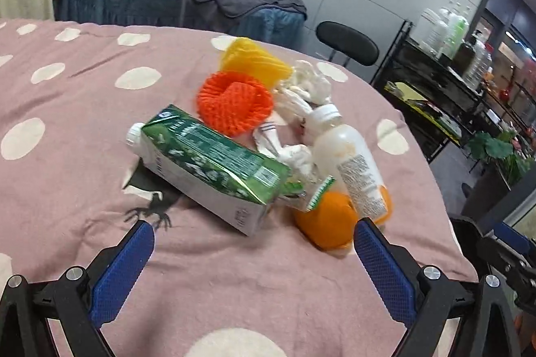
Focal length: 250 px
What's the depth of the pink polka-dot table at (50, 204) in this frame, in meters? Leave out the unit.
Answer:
0.162
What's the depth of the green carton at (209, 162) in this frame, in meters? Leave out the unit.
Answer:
0.171
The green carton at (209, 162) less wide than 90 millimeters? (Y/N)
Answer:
Y
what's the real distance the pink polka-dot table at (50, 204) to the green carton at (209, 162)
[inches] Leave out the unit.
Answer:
6.1
